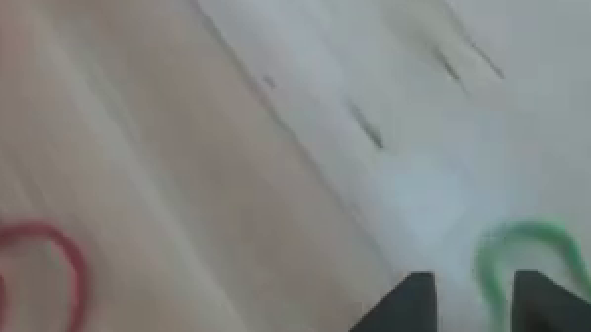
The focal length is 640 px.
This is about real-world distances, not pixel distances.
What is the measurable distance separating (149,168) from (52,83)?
3.3 centimetres

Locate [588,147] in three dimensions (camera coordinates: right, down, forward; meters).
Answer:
(0.074, -0.005, 0.152)

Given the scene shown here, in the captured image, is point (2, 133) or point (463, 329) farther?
point (2, 133)

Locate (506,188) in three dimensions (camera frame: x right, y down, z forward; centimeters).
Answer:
(5.2, 0.6, 15.1)

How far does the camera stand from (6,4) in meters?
0.178

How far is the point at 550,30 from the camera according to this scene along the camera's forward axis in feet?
0.533

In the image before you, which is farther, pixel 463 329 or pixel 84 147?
pixel 84 147

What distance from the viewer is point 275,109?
0.163 metres

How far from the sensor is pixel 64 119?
16.7cm

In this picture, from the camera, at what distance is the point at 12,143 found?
0.167 meters

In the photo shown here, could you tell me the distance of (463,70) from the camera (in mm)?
161

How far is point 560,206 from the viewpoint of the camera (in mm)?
148

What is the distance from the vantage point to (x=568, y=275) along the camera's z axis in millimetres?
143

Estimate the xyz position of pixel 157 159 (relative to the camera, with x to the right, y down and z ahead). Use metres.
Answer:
(-0.032, -0.002, 0.162)

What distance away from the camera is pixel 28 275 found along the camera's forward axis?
0.514ft

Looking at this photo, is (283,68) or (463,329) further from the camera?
(283,68)

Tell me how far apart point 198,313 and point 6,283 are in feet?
0.142

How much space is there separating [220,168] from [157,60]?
3.3cm

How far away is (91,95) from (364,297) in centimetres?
8.3

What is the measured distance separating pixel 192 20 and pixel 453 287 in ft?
0.310

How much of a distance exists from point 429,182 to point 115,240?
0.245 ft
